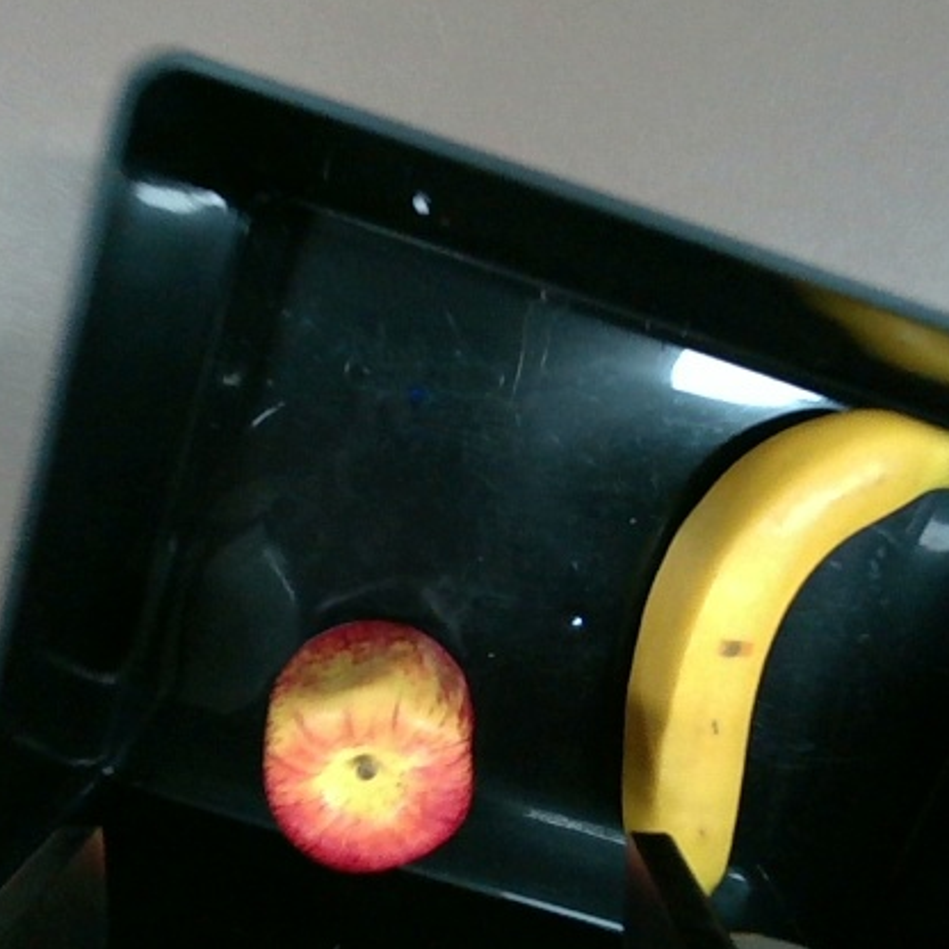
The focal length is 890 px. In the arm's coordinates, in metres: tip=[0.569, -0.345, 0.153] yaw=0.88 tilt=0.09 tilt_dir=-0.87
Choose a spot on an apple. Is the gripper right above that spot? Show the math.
Apple: at (370, 719)
Going straight down, the gripper lands at: (390, 701)
Error right in the image ≈ -0.006 m
Error up in the image ≈ -0.005 m
Image right, in the arm's axes = (cos(yaw), sin(yaw)) = (cos(0.88), sin(0.88)) = (0.637, 0.771)
Image up, in the arm's axes = (-sin(yaw), cos(yaw)) = (-0.771, 0.637)
Move = error right × image right + error up × image up = -0.006 × (0.637, 0.771) + (-0.005) × (-0.771, 0.637) = (0.000, -0.008) m
New position = tip + move = (0.569, -0.345) + (0.000, -0.008) = (0.569, -0.353) m
Distance to move = √(0.000² + (-0.008)²) = 0.008 m
Lined up (within 0.02 m)? 0.008 < 0.02, so yes
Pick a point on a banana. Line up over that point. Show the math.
Banana: at (836, 473)
Going straight down, the gripper lands at: (390, 701)
Error right in the image ≈ 0.136 m
Error up in the image ≈ 0.063 m
Image right, in the arm's axes = (cos(yaw), sin(yaw)) = (cos(0.88), sin(0.88)) = (0.637, 0.771)
Image up, in the arm's axes = (-sin(yaw), cos(yaw)) = (-0.771, 0.637)
Move = error right × image right + error up × image up = 0.136 × (0.637, 0.771) + 0.063 × (-0.771, 0.637) = (0.038, 0.145) m
New position = tip + move = (0.569, -0.345) + (0.038, 0.145) = (0.607, -0.200) m
Distance to move = √(0.038² + 0.145²) = 0.150 m
Lined up before the move (within 0.02 m)? 0.150 ≥ 0.02, so no
